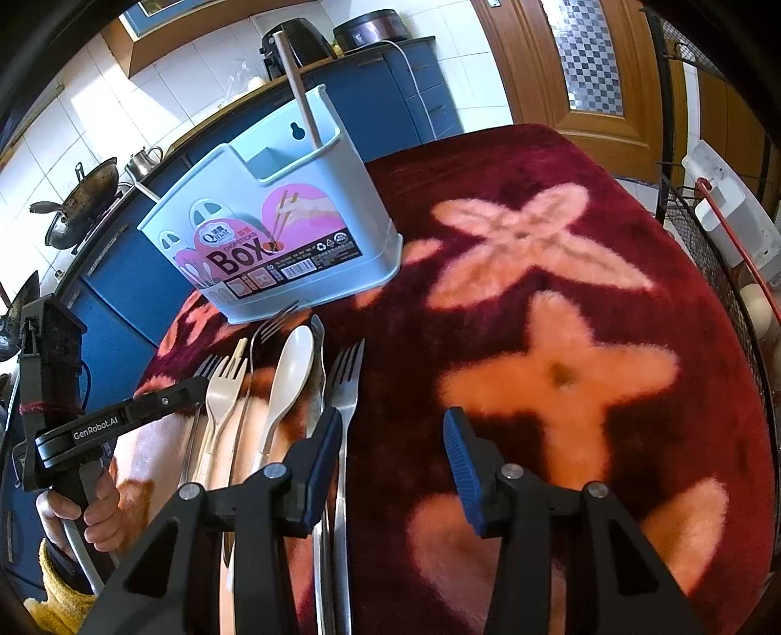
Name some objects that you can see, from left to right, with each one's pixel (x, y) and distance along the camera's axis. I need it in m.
light blue plastic box: [268, 156]; 0.182 m
metal fork: [269, 328]; 0.227 m
white plastic spoon: [294, 365]; 0.169 m
metal knife: [314, 390]; 0.159 m
metal fork: [343, 377]; 0.160 m

